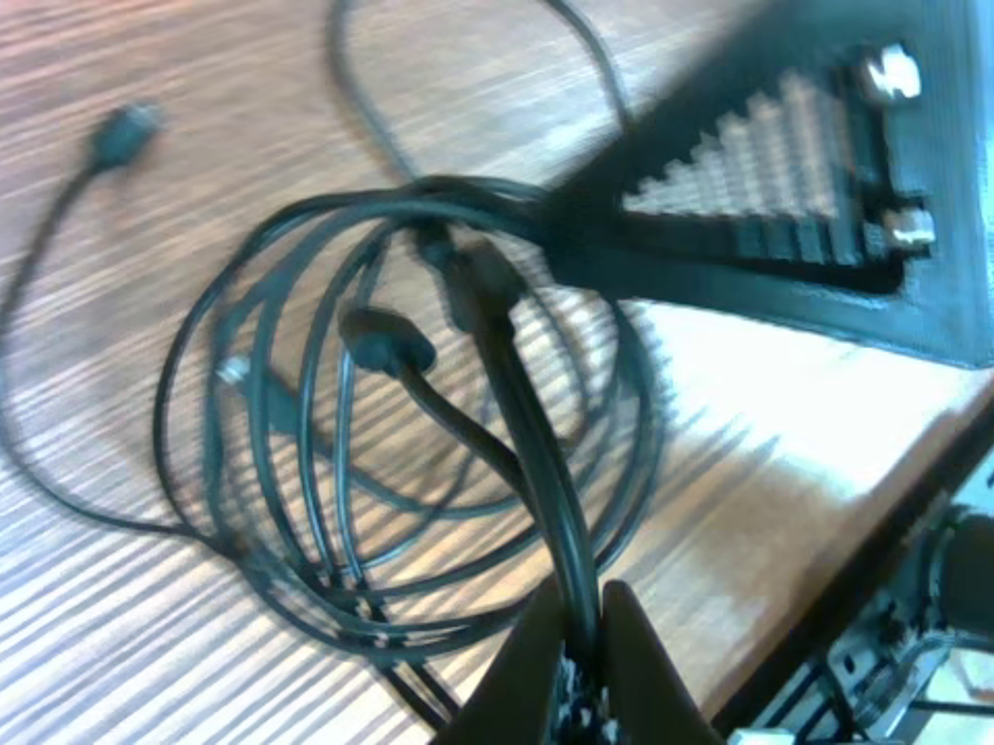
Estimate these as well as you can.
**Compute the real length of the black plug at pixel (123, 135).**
Roughly 1.0 in.

